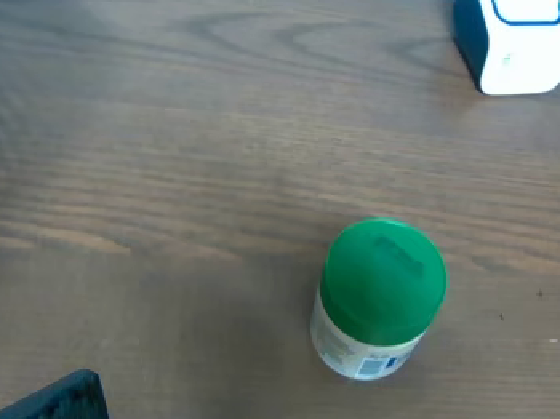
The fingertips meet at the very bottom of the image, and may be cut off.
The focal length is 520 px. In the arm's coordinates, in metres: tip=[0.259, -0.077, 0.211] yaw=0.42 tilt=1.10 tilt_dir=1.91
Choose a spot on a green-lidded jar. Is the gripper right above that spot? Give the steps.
Green-lidded jar: at (381, 291)
Where the gripper would land: below the image
Gap right in the image ≈ 0.039 m
Gap up in the image ≈ 0.099 m
Image right, in the arm's axes = (cos(yaw), sin(yaw)) = (cos(0.42), sin(0.42)) = (0.913, 0.408)
Image up, in the arm's axes = (-sin(yaw), cos(yaw)) = (-0.408, 0.913)
Move = gap right × image right + gap up × image up = 0.039 × (0.913, 0.408) + 0.099 × (-0.408, 0.913) = (-0.005, 0.106) m
New position = tip + move = (0.259, -0.077) + (-0.005, 0.106) = (0.254, 0.029) m
Distance to move = √((-0.005)² + 0.106²) = 0.106 m
Lined up (within 0.02 m)? 0.106 ≥ 0.02, so no
